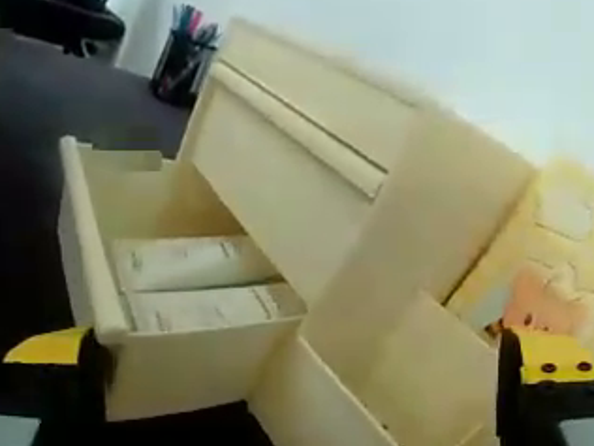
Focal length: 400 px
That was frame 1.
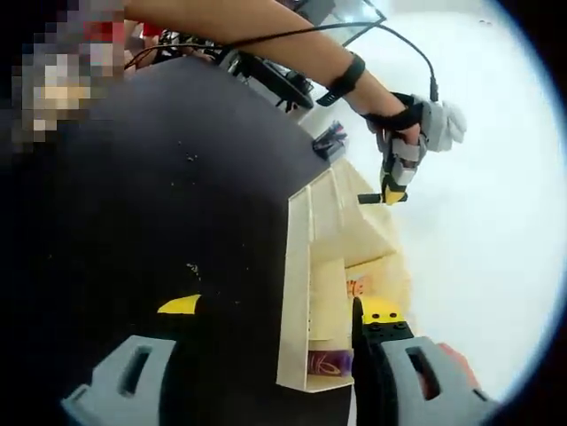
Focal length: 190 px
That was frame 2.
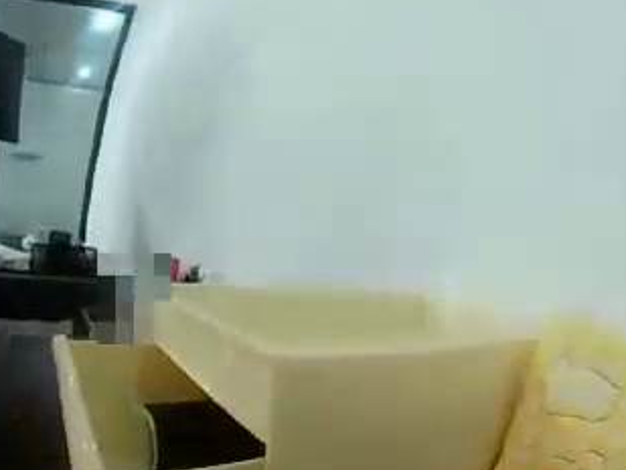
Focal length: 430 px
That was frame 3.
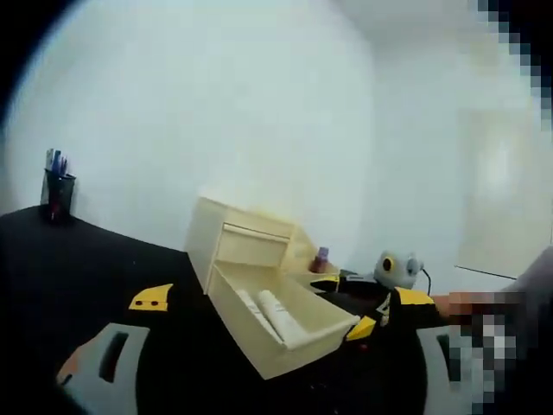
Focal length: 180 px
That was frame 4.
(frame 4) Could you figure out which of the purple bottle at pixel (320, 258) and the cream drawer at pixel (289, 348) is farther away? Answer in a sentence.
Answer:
The purple bottle is further away.
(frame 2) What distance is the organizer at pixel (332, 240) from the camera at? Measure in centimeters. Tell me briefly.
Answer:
Roughly 26.7 cm.
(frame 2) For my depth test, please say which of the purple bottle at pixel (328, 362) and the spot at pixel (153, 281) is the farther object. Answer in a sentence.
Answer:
That would be the purple bottle at pixel (328, 362).
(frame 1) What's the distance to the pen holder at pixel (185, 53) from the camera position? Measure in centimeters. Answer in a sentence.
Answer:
I'd estimate 52.5 cm.
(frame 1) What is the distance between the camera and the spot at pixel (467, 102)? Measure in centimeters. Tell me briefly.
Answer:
30.7 cm or so.
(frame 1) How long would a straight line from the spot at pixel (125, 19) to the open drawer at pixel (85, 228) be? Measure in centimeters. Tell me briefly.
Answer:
Straight line: 127.8 cm.
